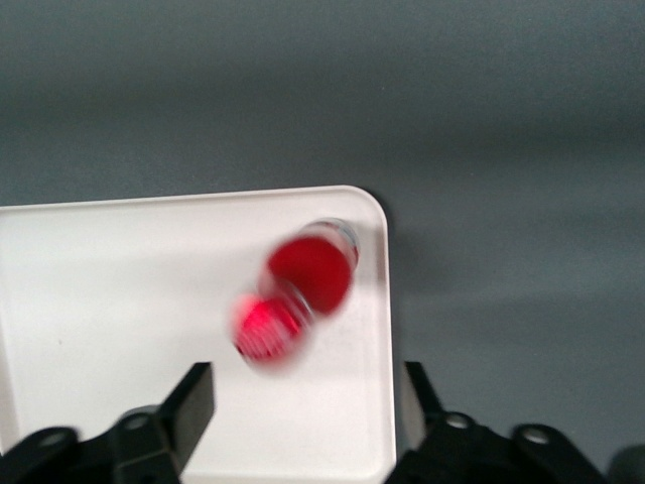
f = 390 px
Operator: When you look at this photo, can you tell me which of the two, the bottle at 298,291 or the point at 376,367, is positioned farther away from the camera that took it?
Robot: The point at 376,367.
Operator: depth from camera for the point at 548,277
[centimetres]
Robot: About 30.5 centimetres.
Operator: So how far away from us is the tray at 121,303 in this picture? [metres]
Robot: About 0.345 metres.
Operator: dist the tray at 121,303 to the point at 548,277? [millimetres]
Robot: About 362 millimetres.
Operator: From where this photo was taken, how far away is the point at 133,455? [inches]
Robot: About 3.3 inches.
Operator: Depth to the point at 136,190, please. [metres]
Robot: About 0.331 metres.
